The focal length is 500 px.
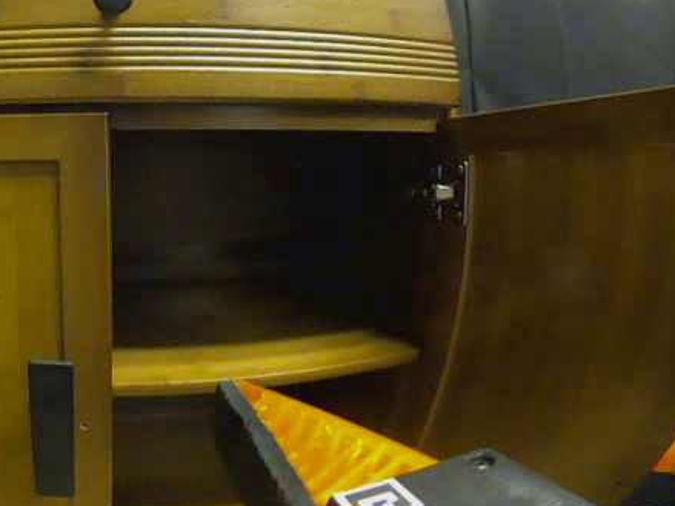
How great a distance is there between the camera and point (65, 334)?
0.298 metres

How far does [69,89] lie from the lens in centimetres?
26.1

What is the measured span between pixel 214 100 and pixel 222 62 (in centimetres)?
3.1

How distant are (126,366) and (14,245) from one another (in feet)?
0.472

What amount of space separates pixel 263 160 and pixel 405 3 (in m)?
0.368

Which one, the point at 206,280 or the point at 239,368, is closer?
the point at 239,368

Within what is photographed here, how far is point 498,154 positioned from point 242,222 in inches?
16.89

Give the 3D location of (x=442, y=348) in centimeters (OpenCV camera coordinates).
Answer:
(9.3, 8.8, 40.1)

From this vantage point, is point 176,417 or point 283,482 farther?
point 176,417

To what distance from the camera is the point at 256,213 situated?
2.244 ft

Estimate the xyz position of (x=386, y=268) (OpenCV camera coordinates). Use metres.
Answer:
(0.050, 0.018, 0.488)

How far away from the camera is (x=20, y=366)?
0.291 m

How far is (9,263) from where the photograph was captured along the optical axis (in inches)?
10.72

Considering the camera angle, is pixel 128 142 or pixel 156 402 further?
pixel 156 402

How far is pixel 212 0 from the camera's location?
292mm

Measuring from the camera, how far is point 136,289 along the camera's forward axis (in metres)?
0.573

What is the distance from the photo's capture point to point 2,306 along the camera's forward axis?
0.906 feet

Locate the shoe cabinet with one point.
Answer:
(108, 17)
